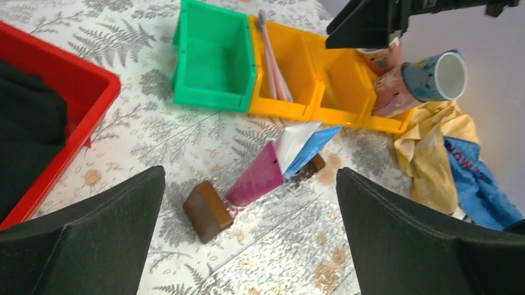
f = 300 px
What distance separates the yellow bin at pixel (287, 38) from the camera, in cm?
Approx. 58.1 cm.

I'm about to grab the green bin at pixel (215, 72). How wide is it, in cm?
Approx. 12.2 cm.

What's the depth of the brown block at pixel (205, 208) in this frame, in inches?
Approx. 13.4 in.

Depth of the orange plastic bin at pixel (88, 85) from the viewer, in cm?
Approx. 37.3 cm.

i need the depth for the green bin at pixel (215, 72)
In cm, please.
Approx. 54.3 cm.

